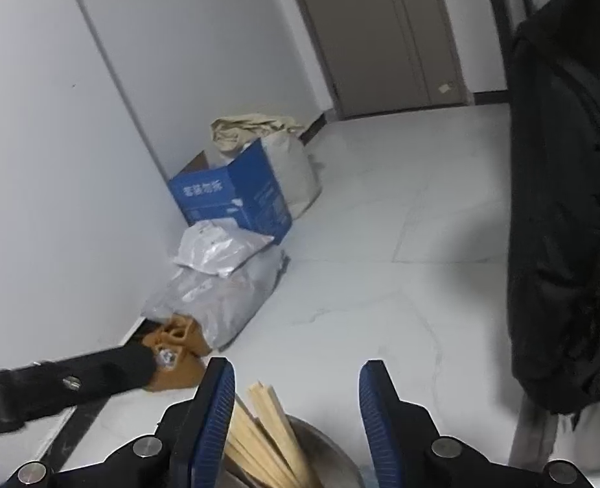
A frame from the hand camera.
Tell me if pixel [235, 100] is beyond 3.5 m from the camera. (yes/no)

No.

Could you estimate how far pixel [159, 415] is from the camera?

Looks like 0.99 m.

Need the farther of pixel [313, 83] and pixel [35, 455] from the camera.

I'd go with pixel [313, 83].

Determine whether pixel [584, 98] is positioned at a distance of less than 0.1 m from the camera. (yes/no)

No.

Pixel [158, 278] vs pixel [236, 75], which is nearer the lens?

Pixel [158, 278], by the look of it.

dist pixel [159, 415] to pixel [158, 278]?

I get 0.50 m.

Say how far pixel [35, 455] is from pixel [235, 100].

approx 1.62 m

How far from pixel [236, 75] is pixel [313, 83]?

Best guess: 0.77 m.

